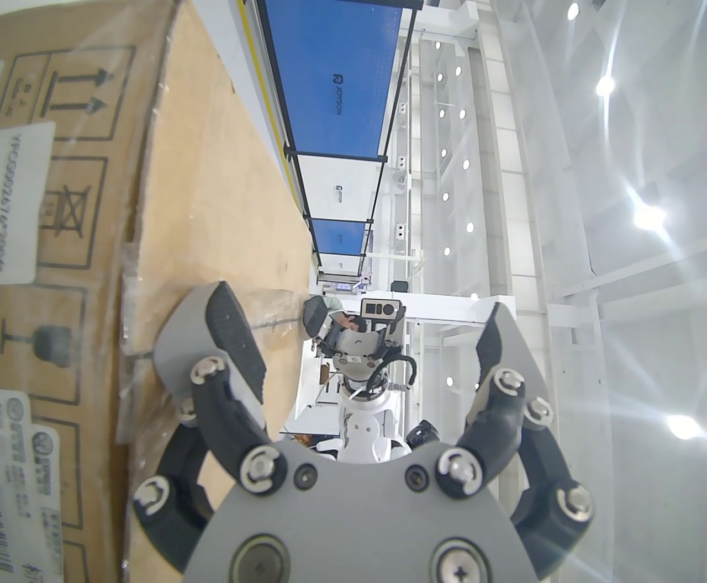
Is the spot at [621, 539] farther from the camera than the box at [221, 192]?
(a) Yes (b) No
a
